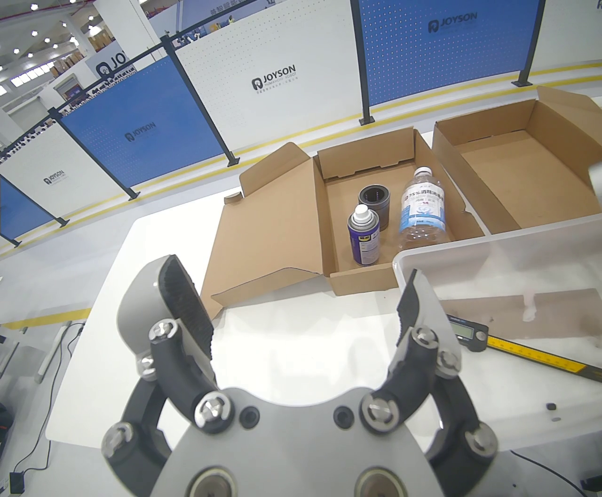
How far is pixel 518,165 from where the picture was taken (cm)? Round it. Return JSON. -> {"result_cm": 40}
Give an estimate of the distance between pixel 518,165 and pixel 455,37. In cm, please. Round it. Return JSON. -> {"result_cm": 229}
Taking depth into account, what's the distance between pixel 114,120 and pixel 330,218 (cm)? Round it. Return JSON. -> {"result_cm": 294}
What's the spatial distance between pixel 209,172 and pixel 431,337 (cm)? Round it. Return JSON. -> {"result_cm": 292}
Which is closer to the camera if you compare pixel 455,37 and pixel 209,172? Return JSON. -> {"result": "pixel 455,37"}
Which one is more distant from the lens: pixel 114,120 or pixel 492,406? Return JSON. -> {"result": "pixel 114,120"}
Estimate the camera's range to pixel 431,337. In cm, please. Round it. Return JSON. -> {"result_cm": 8}
